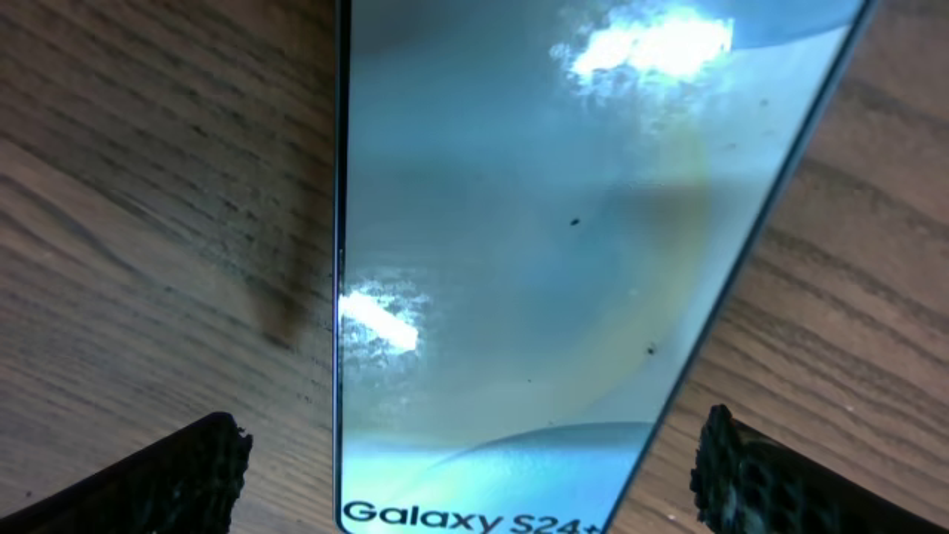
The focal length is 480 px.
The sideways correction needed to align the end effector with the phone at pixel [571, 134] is 1.7 centimetres to the right.
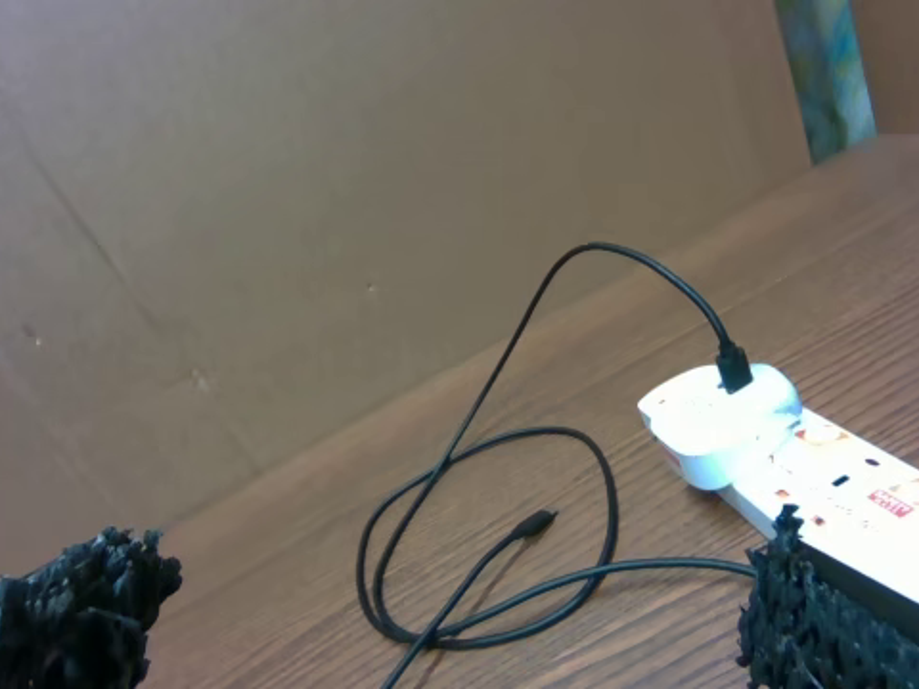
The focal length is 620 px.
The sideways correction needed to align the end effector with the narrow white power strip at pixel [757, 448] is 14.3 centimetres to the right.
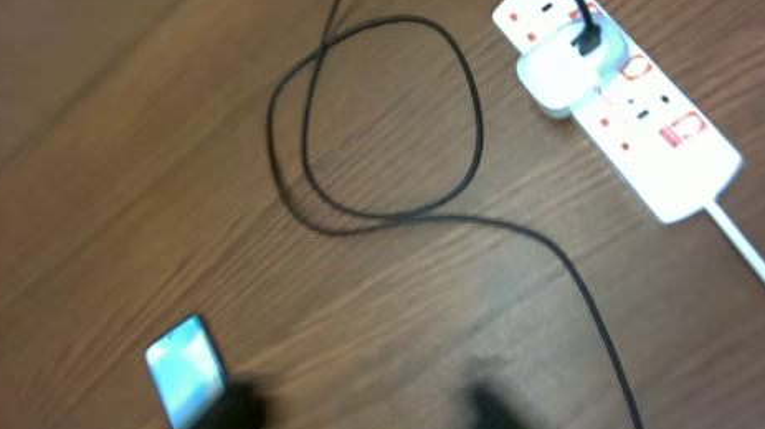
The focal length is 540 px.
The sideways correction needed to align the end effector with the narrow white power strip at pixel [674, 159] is 20.2 centimetres to the right.
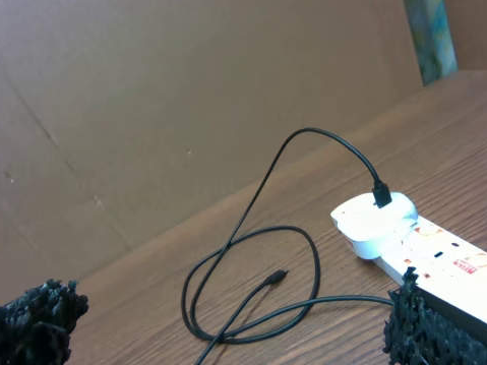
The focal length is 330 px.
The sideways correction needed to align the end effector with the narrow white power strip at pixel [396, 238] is 14.5 centimetres to the right.
